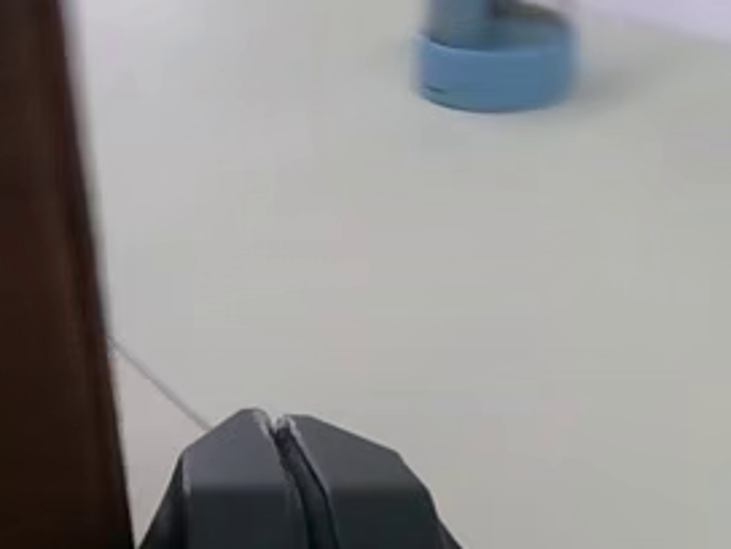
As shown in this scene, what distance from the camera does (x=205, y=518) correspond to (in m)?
0.07

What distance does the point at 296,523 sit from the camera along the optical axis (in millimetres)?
71

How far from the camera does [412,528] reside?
72 mm

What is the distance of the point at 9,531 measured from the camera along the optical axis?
73 millimetres

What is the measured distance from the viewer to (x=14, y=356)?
0.07 m

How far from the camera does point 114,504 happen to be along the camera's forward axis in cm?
7.9

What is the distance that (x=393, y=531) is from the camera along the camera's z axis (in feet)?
0.23

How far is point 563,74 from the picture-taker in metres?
0.55

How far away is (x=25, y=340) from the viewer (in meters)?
0.07

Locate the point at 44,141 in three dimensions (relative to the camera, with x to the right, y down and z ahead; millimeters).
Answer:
(-20, -8, 65)
